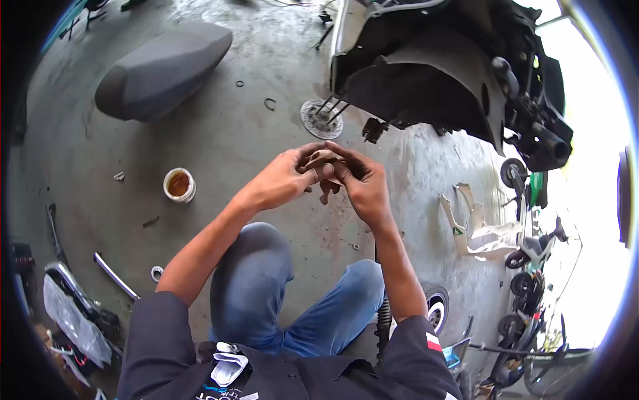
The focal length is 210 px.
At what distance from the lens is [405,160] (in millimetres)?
1125

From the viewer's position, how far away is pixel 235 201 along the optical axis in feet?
0.89

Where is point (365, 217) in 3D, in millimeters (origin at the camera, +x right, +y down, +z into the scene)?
(71, 29, 315)

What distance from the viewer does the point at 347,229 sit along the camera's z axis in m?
0.86

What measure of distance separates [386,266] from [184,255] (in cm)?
34.1

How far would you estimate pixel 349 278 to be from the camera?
52.6cm

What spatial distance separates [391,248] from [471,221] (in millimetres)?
1551

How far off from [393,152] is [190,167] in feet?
3.31

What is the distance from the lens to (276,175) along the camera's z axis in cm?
27.6

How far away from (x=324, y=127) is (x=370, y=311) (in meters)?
0.75

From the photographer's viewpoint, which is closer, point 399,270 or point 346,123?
point 399,270

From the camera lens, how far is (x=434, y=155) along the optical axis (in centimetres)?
130.2

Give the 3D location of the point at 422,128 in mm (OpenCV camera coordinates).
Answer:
(727, -497, 1273)

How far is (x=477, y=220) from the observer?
1.31 meters

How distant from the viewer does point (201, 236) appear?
10.33 inches

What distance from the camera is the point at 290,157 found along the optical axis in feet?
0.94

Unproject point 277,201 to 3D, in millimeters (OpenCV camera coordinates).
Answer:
(-58, 4, 273)

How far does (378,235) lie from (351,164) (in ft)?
0.41

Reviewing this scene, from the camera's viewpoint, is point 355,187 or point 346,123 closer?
point 355,187

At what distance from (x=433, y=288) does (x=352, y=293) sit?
0.82m
